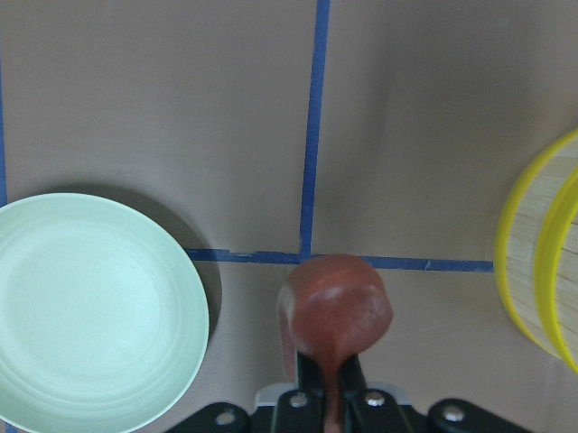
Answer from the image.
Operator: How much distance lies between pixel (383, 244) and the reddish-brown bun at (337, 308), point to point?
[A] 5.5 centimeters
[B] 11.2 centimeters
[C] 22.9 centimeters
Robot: [C] 22.9 centimeters
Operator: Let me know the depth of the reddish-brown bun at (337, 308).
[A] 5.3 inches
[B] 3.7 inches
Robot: [A] 5.3 inches
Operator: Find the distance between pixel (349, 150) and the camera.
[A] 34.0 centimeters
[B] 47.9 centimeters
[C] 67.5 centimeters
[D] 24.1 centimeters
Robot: [A] 34.0 centimeters
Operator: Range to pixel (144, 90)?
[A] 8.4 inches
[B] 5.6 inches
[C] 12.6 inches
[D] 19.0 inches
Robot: [C] 12.6 inches
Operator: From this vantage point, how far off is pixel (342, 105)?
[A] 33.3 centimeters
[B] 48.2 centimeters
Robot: [A] 33.3 centimeters
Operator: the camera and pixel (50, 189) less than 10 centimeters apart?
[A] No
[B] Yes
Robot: [A] No
